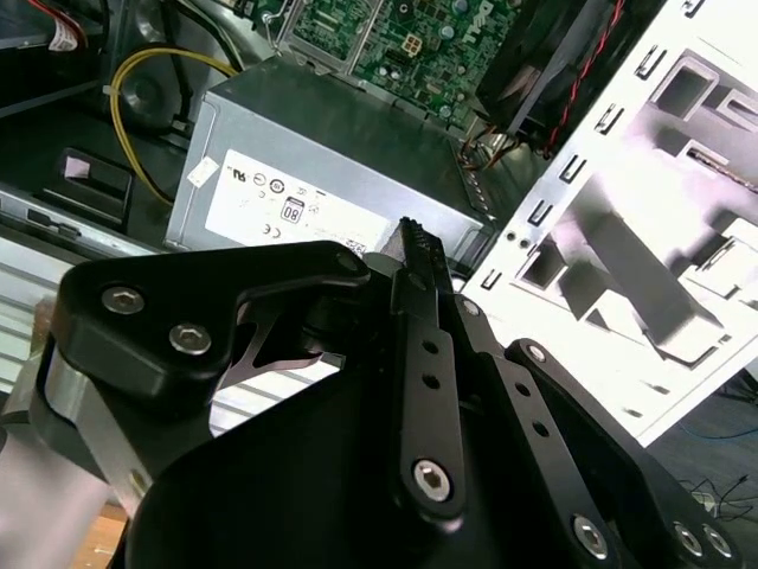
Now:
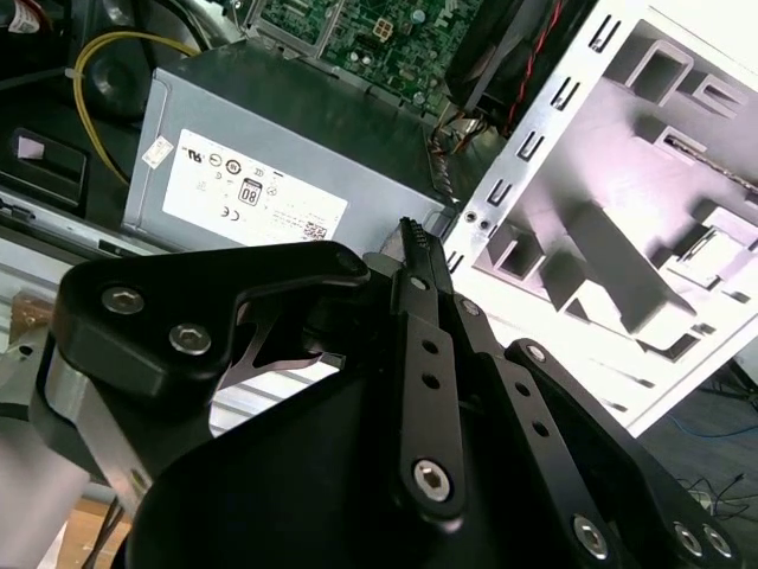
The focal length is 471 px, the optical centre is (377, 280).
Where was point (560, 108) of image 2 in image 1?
[604, 133]
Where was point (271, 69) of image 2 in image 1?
[304, 85]
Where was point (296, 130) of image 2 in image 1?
[340, 151]
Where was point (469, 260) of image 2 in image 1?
[507, 277]
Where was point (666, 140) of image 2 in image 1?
[688, 153]
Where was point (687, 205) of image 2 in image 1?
[707, 216]
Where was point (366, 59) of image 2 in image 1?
[394, 74]
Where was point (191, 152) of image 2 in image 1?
[236, 171]
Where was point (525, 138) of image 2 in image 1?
[567, 161]
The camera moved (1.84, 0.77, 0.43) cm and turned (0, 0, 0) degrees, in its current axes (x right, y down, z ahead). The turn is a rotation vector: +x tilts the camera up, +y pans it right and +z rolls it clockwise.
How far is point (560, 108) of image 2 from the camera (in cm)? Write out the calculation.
In image 1: (604, 133)
Lens distortion: small
With the camera's turn undone = (604, 133) rotated by (0, 0, 0) degrees = (604, 133)
Shift in x = 604 - 560 = 44 px
Pixels from centre = 604 - 377 = 227 px
Depth = (focal length * move right - pixels from centre * move ahead) / shift = (471 * 1.84 - 227 * 0.43) / 44 = (866.64 - 97.61) / 44 = 769.03 / 44 = 17.5 cm
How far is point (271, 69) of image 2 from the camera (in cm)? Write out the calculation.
In image 1: (304, 85)
Lens distortion: small
With the camera's turn undone = (304, 85) rotated by (0, 0, 0) degrees = (304, 85)
Shift in x = 304 - 271 = 33 px
Pixels from centre = 304 - 377 = -73 px
Depth = (focal length * move right - pixels from centre * move ahead) / shift = (471 * 1.84 - (-73) * 0.43) / 33 = (866.64 - (-31.39)) / 33 = 898.03 / 33 = 27.2 cm
